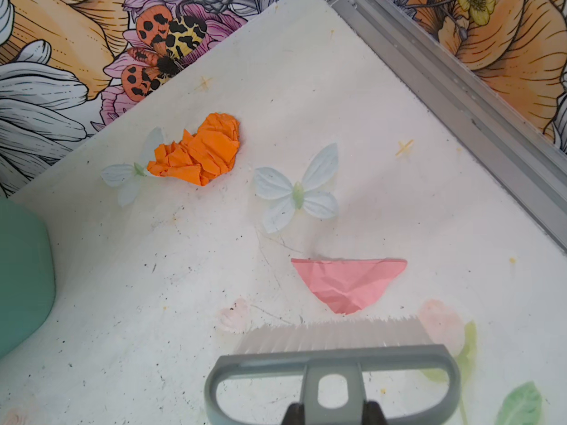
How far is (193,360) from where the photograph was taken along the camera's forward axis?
31.5cm

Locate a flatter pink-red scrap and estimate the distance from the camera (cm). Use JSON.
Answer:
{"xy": [347, 282], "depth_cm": 27.9}

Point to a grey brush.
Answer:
(331, 358)

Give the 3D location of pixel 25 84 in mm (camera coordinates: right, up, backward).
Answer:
(-323, 149, -473)

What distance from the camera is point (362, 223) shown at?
301mm

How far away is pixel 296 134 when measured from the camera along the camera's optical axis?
379 mm

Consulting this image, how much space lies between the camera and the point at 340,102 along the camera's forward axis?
37.3 centimetres

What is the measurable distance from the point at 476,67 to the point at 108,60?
1.610 feet

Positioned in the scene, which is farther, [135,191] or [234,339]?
[135,191]

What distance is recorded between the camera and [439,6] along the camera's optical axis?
378 mm

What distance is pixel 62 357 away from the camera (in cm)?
38.3

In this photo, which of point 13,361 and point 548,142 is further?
point 13,361

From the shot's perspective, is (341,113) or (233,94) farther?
(233,94)

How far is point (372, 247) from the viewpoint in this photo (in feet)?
0.941

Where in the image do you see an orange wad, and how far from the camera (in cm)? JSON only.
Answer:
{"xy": [196, 151], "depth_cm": 40.9}

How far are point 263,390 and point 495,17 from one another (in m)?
0.418

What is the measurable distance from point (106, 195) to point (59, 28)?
0.191 m

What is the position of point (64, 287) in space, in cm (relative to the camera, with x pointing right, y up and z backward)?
(-26.9, -9.1, -42.6)

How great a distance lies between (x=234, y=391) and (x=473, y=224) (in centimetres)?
26.7

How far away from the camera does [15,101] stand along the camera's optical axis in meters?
0.481
